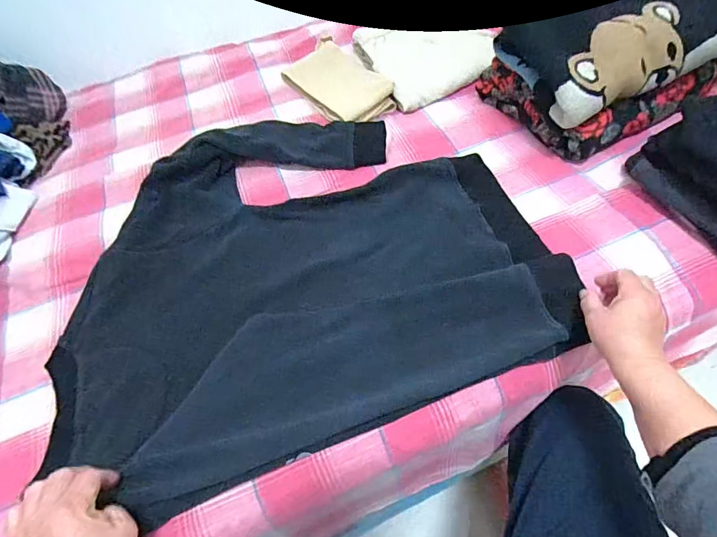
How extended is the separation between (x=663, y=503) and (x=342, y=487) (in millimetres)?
303

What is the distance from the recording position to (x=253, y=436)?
47.1 cm

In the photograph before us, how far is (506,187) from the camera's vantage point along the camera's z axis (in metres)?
0.64

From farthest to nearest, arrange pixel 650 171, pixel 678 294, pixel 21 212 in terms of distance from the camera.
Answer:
1. pixel 21 212
2. pixel 650 171
3. pixel 678 294

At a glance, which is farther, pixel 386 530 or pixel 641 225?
pixel 386 530

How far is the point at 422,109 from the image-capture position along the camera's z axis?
79.1 cm

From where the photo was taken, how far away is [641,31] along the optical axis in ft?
1.91

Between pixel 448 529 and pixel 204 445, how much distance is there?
24.17 inches

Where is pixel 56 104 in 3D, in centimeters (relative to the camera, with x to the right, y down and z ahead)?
(-59.2, -32.3, 87.7)

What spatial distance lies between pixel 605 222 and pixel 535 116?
0.22 m

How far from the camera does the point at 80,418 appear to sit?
1.648 ft

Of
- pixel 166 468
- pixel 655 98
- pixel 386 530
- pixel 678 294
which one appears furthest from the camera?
pixel 386 530

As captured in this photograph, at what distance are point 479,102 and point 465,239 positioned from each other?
1.170 feet

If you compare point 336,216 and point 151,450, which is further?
point 336,216

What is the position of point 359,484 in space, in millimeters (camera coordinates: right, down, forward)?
(2, 247, 487)

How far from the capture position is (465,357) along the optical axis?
48.2 centimetres

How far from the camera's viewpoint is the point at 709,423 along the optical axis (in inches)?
12.64

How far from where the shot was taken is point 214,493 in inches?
17.68

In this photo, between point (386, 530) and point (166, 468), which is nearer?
point (166, 468)

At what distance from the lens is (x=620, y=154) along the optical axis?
2.136 ft

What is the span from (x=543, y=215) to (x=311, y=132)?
399mm

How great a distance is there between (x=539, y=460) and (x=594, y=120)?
0.50 metres

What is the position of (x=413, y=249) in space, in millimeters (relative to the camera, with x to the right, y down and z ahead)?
(76, -26, 572)
